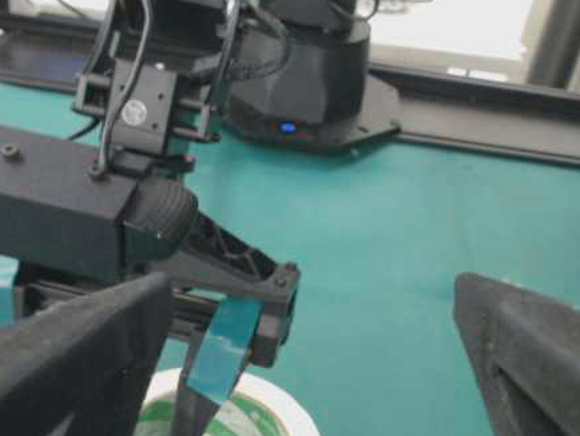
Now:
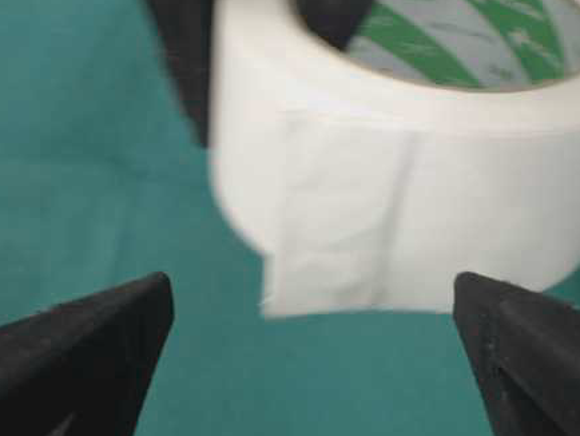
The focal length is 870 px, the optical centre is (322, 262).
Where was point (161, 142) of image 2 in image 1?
hidden
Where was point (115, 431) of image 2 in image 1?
on the gripper
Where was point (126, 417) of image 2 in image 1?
on the gripper
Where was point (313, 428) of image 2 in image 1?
out of view
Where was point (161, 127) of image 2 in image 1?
hidden
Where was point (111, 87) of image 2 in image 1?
hidden
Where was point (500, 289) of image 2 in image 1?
on the gripper
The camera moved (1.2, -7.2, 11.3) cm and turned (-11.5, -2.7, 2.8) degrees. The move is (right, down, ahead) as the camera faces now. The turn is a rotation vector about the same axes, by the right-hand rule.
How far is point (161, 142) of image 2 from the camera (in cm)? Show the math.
Same point in image 1: hidden, so can't triangulate
Estimated depth ~ 55.8 cm
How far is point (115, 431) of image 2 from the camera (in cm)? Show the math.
Same point in image 1: it moves with the camera, so can't triangulate
Estimated depth ~ 13.0 cm
